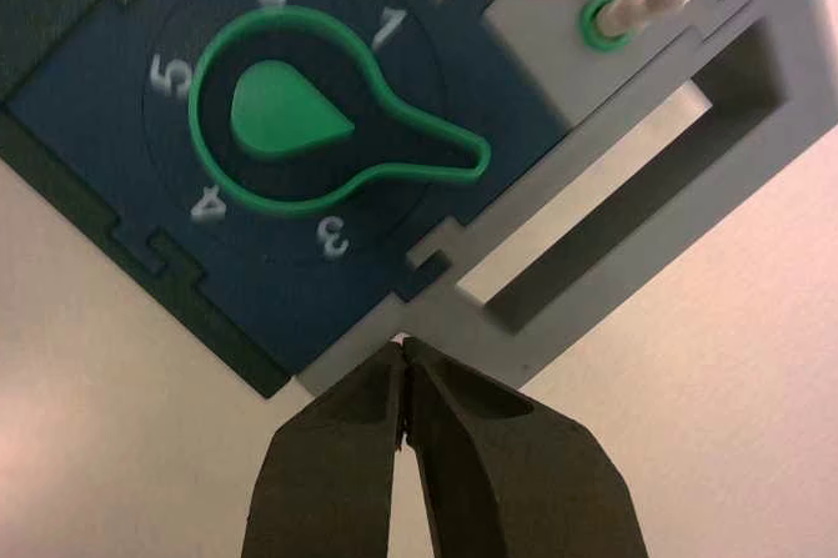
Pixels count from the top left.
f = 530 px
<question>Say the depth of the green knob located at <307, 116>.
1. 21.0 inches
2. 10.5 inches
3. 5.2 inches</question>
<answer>3</answer>
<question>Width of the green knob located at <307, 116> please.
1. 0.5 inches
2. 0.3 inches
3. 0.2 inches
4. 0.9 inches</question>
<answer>4</answer>
